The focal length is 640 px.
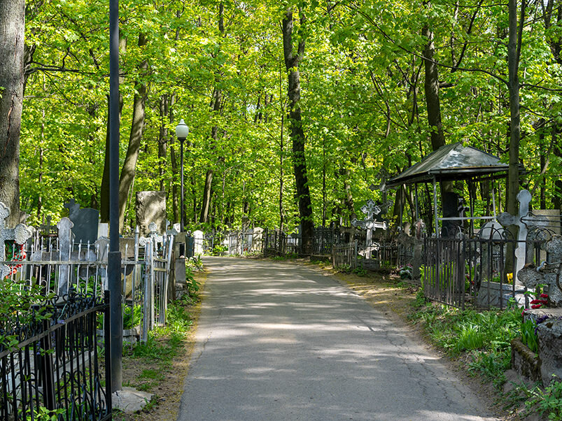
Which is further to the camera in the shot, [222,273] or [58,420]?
[222,273]

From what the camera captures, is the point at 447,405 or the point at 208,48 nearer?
the point at 447,405

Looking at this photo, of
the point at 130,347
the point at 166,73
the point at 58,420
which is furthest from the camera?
the point at 166,73

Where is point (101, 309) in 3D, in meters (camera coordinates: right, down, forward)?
(-1.55, 0.86, 5.51)

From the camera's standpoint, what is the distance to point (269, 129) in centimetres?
3688

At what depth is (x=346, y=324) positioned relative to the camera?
1104cm

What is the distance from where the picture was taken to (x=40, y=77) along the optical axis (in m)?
19.6

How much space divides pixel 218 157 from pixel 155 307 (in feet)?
88.3

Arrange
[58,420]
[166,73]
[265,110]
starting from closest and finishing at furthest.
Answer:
[58,420], [166,73], [265,110]

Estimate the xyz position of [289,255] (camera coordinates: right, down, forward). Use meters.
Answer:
(0.40, 2.12, 29.86)

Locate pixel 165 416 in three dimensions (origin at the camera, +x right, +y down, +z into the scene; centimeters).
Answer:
(-111, 199, 613)

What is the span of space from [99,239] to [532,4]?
46.4 ft

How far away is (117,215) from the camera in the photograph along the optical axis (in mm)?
6710

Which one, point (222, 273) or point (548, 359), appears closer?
point (548, 359)

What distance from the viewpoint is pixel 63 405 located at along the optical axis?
205 inches

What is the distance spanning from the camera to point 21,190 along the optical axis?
87.4 feet

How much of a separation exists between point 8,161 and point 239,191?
1379 inches

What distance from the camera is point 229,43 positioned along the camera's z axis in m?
21.3

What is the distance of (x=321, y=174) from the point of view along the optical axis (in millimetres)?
29536

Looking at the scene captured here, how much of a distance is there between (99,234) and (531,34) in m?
11.0

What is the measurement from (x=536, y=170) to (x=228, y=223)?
109ft

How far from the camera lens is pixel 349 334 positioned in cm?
1009

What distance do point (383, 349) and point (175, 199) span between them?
2479 centimetres
